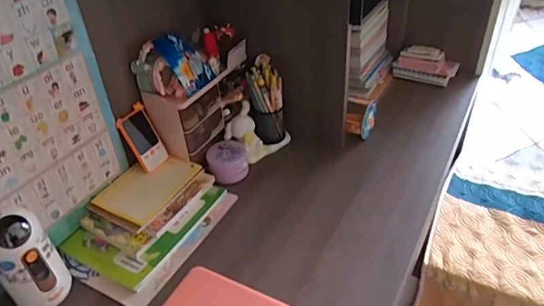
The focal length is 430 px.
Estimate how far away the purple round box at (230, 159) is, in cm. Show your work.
Endpoints: (227, 140), (227, 184)
Physical span ≈ 9.3 cm
Span in pixels = 184 − 140 = 44 px
Distance from the camera = focal length × physical span ÷ span in pixels = 430 × 9.3 ÷ 44 = 90.9 cm
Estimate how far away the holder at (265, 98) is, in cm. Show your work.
Endpoints: (260, 53), (272, 144)
Physical span ≈ 19.9 cm
Span in pixels = √((272 − 260)² + (144 − 53)²) = 92 px
Distance from the camera = focal length × physical span ÷ span in pixels = 430 × 19.9 ÷ 92 = 93.0 cm
